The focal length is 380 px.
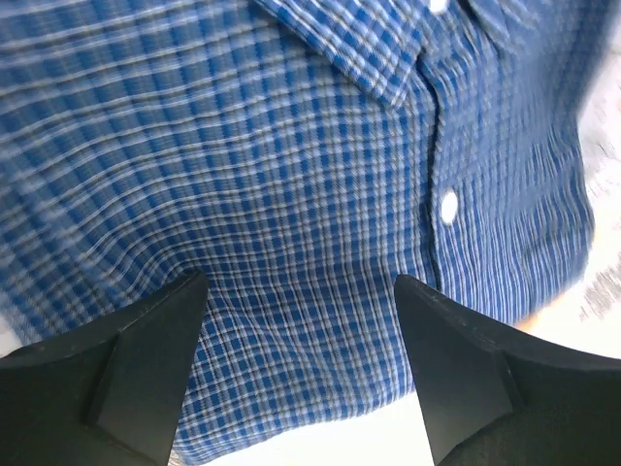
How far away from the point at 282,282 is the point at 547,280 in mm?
162

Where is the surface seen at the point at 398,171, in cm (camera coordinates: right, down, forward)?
(3.5, -2.4, 13.9)

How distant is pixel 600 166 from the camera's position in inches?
10.56

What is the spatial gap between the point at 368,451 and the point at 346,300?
15.9 centimetres

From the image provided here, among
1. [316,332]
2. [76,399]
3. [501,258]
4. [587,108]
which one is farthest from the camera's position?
[587,108]

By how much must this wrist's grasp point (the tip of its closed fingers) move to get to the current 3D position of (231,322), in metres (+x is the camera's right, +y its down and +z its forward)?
(-0.027, 0.016, 0.001)

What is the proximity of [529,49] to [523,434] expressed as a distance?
6.00 inches

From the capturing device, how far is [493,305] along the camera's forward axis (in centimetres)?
19.2

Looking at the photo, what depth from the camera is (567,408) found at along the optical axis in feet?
0.18

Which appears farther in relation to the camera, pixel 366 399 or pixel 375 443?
pixel 375 443

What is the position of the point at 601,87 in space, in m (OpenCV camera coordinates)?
(0.189, -0.094, 0.239)

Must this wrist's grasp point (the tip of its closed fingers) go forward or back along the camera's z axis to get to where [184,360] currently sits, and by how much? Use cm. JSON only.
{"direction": "back", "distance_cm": 2.4}

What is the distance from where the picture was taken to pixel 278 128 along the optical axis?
121 mm

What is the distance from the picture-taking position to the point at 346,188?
134mm

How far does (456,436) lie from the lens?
3.60 inches

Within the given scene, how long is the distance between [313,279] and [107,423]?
3.41 inches

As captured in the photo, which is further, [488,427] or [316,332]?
[316,332]

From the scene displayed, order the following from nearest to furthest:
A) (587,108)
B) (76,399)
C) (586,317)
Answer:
(76,399), (587,108), (586,317)

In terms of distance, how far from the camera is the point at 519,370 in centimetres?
6.5

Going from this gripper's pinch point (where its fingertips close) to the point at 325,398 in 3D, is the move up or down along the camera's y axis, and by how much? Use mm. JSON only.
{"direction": "down", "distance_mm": 53}

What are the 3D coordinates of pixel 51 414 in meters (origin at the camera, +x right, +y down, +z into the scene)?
(-0.040, 0.029, 0.060)

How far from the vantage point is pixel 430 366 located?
0.361 ft

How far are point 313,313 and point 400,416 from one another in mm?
152

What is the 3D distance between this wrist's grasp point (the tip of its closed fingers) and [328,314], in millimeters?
19

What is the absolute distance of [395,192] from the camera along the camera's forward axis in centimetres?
14.2

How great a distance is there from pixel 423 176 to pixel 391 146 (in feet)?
0.07

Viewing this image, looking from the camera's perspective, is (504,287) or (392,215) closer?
(392,215)
